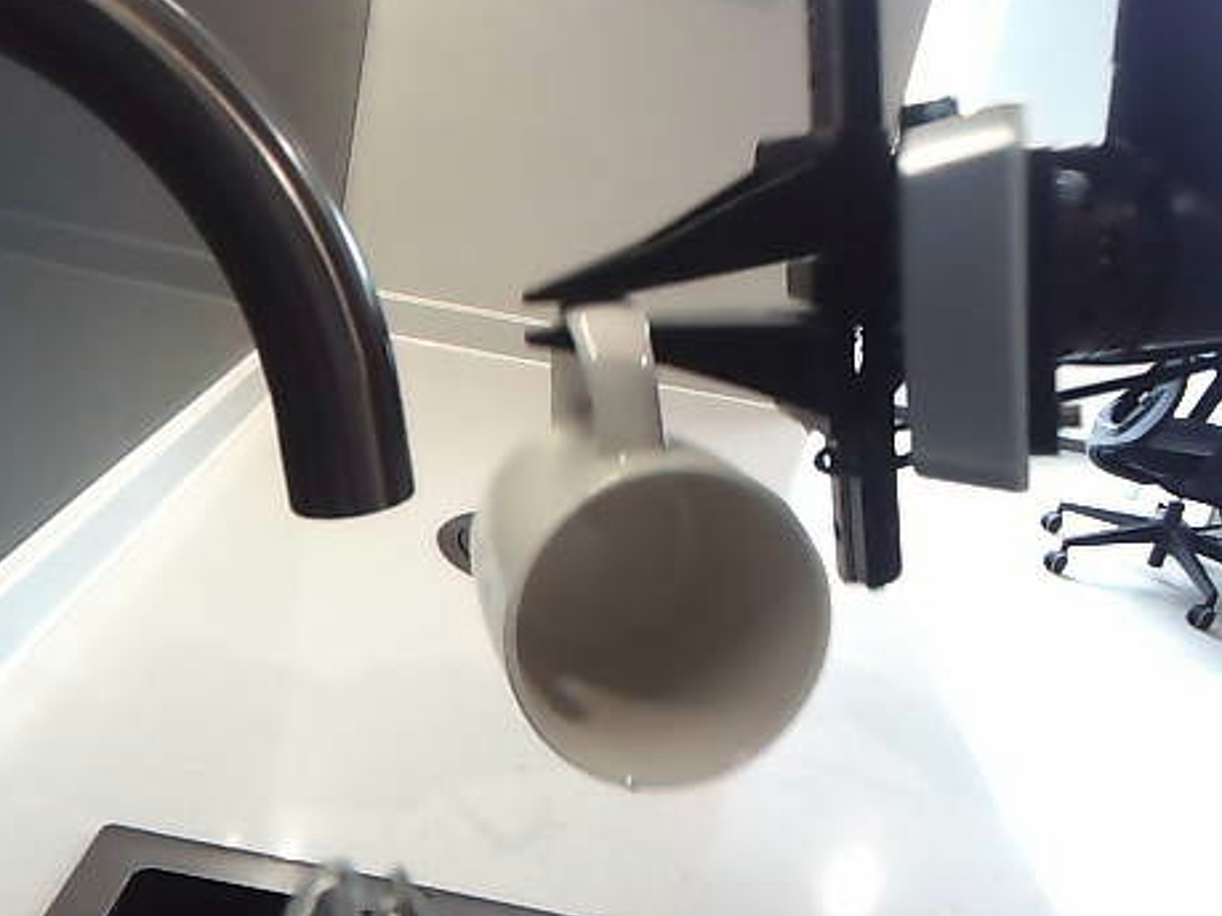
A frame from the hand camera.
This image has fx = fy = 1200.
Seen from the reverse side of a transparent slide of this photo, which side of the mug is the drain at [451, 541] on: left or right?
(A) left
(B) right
(B)
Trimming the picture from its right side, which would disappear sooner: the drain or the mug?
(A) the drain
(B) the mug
(B)
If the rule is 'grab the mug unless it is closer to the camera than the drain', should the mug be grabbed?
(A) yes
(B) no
(B)
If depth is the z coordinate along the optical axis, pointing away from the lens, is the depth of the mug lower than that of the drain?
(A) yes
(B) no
(A)
